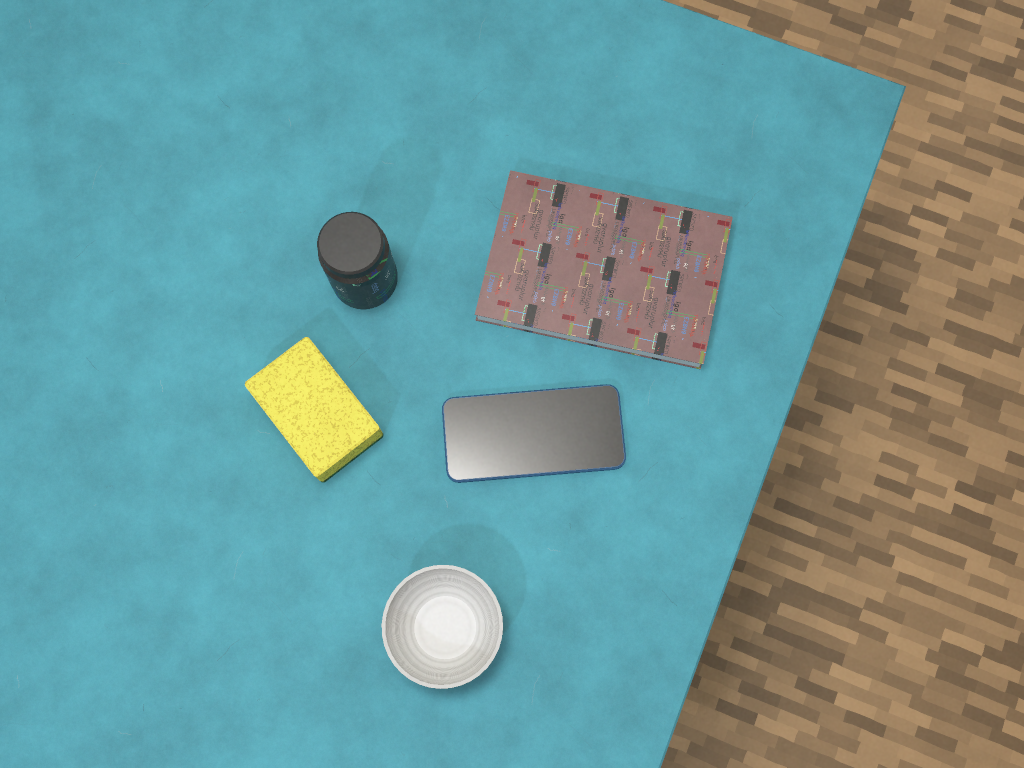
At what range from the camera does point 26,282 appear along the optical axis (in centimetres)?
110.0

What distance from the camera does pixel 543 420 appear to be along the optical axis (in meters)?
1.056

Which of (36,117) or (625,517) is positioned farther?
(36,117)

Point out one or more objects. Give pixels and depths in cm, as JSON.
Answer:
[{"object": "book", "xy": [604, 269], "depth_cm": 107.6}, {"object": "jar", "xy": [357, 260], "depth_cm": 99.6}]

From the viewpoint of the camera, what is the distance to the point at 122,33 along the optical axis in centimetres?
115.8

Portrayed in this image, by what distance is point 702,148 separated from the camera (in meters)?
1.124

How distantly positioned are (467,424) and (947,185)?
1.256 meters

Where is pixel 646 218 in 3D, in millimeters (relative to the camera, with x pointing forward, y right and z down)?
(1087, 123, -152)

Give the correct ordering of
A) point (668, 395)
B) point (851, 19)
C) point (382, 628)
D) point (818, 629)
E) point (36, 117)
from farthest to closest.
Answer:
point (851, 19), point (818, 629), point (36, 117), point (668, 395), point (382, 628)

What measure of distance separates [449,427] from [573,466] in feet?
0.379

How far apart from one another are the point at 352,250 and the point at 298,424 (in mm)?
159

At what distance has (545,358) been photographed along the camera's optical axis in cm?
107.8

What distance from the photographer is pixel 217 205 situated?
1.115 m

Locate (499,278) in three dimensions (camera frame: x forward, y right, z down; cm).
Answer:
(107.5, -1.1, -9.6)

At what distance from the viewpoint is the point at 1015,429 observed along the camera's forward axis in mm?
1883

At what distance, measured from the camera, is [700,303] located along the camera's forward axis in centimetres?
106.8

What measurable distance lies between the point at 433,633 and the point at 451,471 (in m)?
0.141

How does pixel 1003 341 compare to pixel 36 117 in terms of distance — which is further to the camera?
pixel 1003 341
